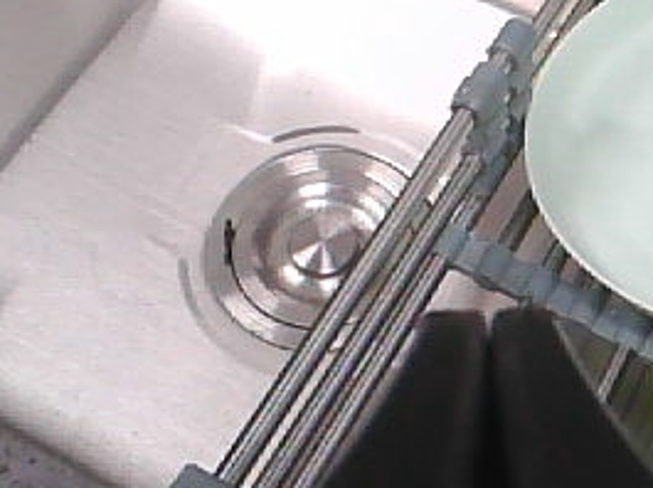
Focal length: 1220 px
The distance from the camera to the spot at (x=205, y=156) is 62.7 cm.
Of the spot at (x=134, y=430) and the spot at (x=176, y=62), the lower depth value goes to the spot at (x=134, y=430).
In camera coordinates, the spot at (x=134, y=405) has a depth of 57.2 cm.
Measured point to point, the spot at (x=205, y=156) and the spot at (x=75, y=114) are 7.3 cm apart.
